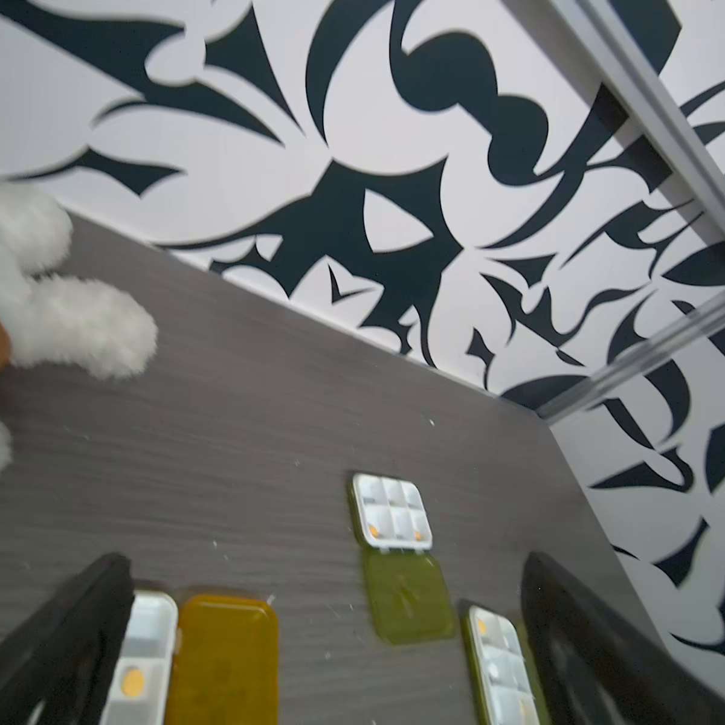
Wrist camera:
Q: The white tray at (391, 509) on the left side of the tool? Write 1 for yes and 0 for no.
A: 0
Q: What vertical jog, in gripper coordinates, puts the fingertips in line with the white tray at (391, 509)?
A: down by 23.9 cm
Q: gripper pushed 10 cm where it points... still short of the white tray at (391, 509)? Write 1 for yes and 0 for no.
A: 1
